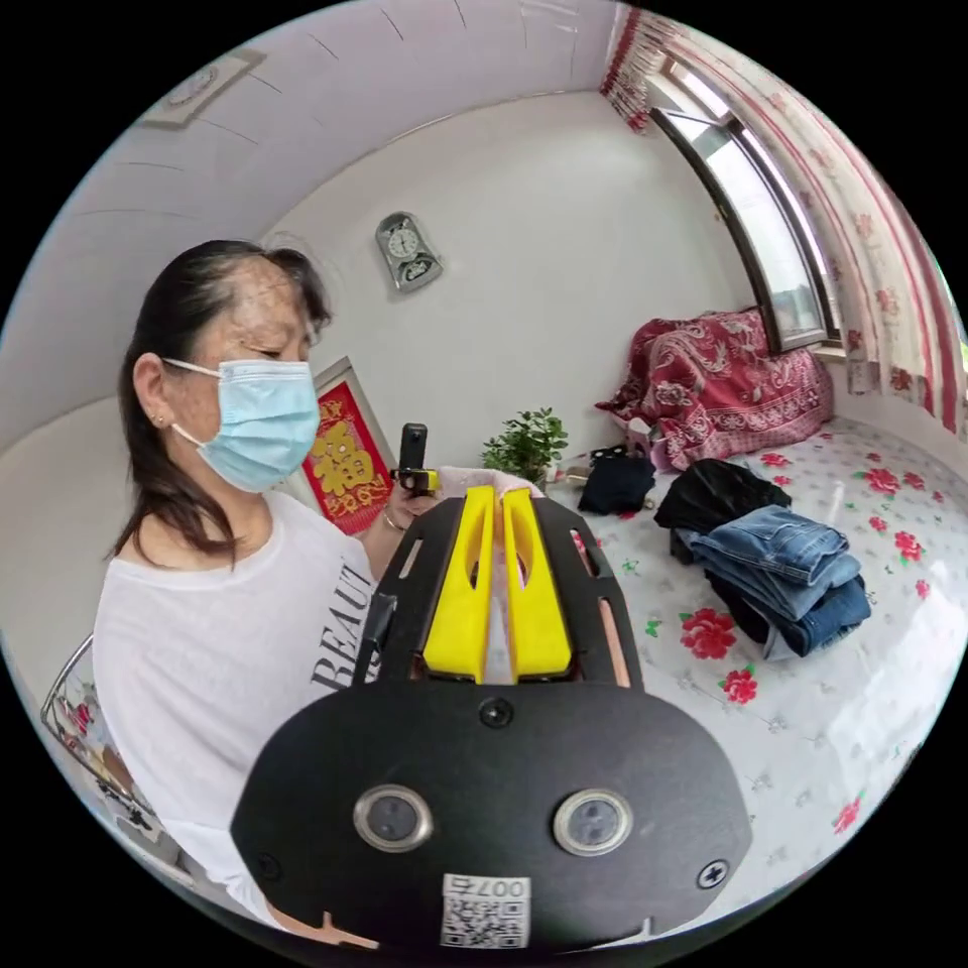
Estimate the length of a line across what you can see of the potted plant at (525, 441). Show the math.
True span ≈ 28.1 cm
Edge pixels: (502, 432), (561, 455)
Span in pixels = √((561 − 502)² + (455 − 432)²) = 63 px
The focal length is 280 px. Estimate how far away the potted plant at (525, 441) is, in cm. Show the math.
Distance = focal length × true span ÷ span in pixels = 280 × 28.1 ÷ 63 = 124.9 cm
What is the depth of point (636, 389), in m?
1.36
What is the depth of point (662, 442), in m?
1.11
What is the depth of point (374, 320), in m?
1.38
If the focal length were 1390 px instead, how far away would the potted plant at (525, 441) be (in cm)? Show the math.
Distance = focal length × true span ÷ span in pixels = 1390 × 28.1 ÷ 63 = 620.0 cm
